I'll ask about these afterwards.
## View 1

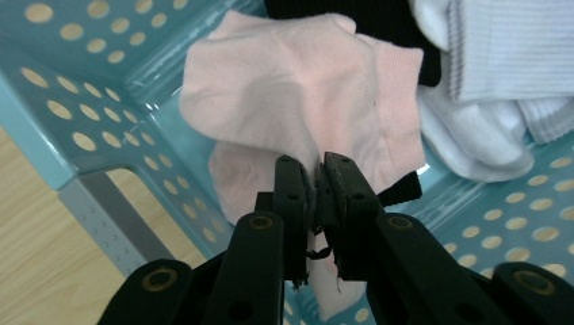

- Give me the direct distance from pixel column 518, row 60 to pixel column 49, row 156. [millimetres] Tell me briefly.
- Close to 213 millimetres.
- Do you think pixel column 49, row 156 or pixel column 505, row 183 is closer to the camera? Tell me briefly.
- Pixel column 49, row 156 is nearer.
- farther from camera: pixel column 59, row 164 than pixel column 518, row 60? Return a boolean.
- False
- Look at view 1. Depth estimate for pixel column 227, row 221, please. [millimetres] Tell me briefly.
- Close to 174 millimetres.
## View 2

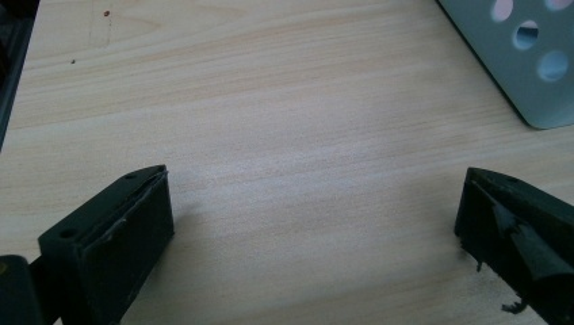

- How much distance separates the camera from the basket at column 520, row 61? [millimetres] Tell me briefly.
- The basket at column 520, row 61 sits about 108 millimetres away.
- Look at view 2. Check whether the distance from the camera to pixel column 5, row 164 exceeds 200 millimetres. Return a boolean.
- False
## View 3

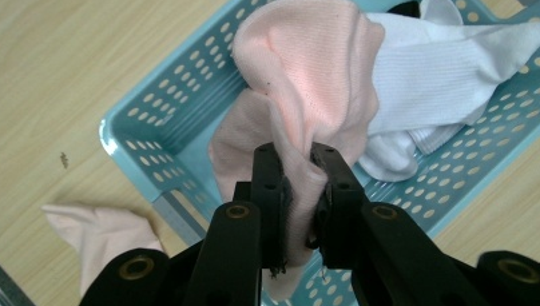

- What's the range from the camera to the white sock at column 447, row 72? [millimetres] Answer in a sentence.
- The camera is 241 millimetres from the white sock at column 447, row 72.
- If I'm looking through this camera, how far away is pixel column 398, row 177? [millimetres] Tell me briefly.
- About 262 millimetres.
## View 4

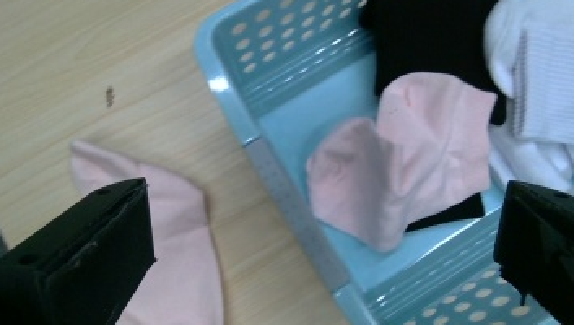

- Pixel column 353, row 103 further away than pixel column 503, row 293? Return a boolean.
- True
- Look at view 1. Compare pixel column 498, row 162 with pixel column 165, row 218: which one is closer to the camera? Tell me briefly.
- Pixel column 498, row 162 is closer to the camera.
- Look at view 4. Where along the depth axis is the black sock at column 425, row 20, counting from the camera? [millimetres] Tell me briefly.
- That's 230 millimetres.
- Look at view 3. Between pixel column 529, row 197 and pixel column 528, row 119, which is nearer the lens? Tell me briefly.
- That's pixel column 528, row 119.
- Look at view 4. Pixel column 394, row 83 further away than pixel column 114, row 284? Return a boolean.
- True
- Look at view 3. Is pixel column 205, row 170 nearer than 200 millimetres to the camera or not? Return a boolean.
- False
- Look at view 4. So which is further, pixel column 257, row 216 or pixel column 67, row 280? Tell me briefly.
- Pixel column 257, row 216, by depth.
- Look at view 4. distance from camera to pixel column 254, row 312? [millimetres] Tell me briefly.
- Looks like 238 millimetres.
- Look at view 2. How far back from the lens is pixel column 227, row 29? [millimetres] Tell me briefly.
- About 139 millimetres.
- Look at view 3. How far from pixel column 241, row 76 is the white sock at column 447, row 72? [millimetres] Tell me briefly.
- Around 178 millimetres.
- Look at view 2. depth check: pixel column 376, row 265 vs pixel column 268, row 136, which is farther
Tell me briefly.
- Pixel column 268, row 136 lies farther out.
